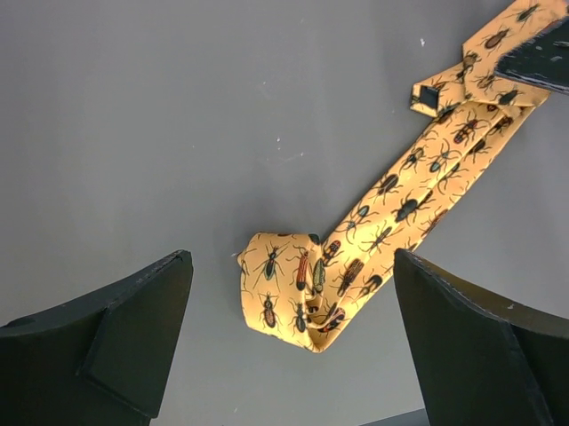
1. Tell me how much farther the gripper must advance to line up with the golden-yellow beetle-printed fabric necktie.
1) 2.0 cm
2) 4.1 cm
2
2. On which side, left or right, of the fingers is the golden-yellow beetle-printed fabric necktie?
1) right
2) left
1
